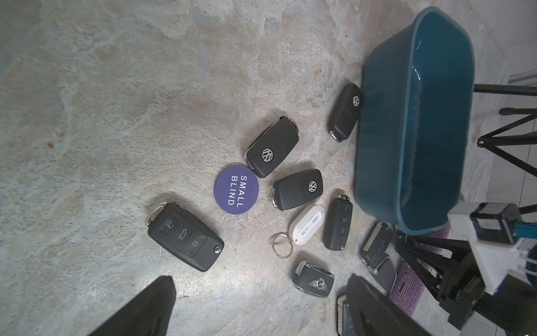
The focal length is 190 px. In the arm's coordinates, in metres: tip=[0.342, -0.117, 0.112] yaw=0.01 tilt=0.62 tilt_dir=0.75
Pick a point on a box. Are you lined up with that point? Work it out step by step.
Box: pixel (417, 123)
Spot straight below the gripper: (213, 224)
Gap right in the image: about 0.352 m
Gap up in the image: about 0.118 m
Image right, in the arm's axes = (cos(yaw), sin(yaw)) = (cos(0.01), sin(0.01)) = (1.000, 0.010)
Image up, in the arm's axes = (-sin(yaw), cos(yaw)) = (-0.010, 1.000)
Move = gap right * image right + gap up * image up = 0.352 * (1.000, 0.010) + 0.118 * (-0.010, 1.000) = (0.351, 0.122) m
Goal = tip + move = (0.342, -0.117) + (0.351, 0.122) = (0.693, 0.005) m
Distance to move = sqrt(0.351^2 + 0.122^2) = 0.372 m
Lined up (within 0.02 m)? 0.372 >= 0.02, so no
